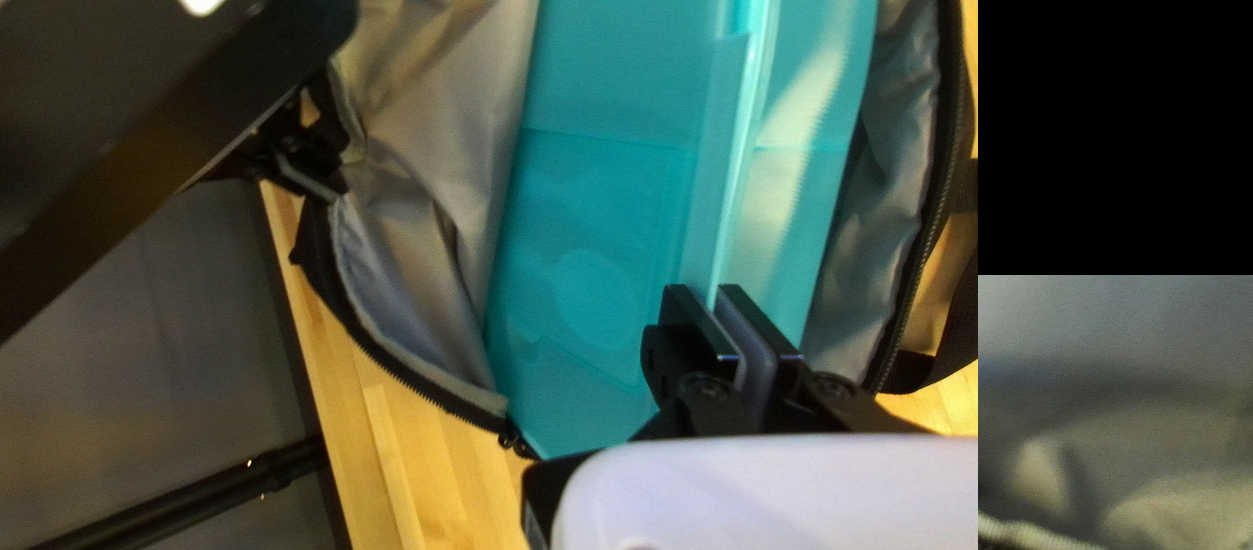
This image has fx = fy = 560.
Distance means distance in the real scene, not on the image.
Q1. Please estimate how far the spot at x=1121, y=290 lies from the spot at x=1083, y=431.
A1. approximately 0.040 m

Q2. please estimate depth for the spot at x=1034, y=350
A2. approximately 0.148 m

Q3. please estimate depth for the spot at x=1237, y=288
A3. approximately 0.152 m

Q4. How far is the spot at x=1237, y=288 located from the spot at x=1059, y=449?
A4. approximately 0.066 m

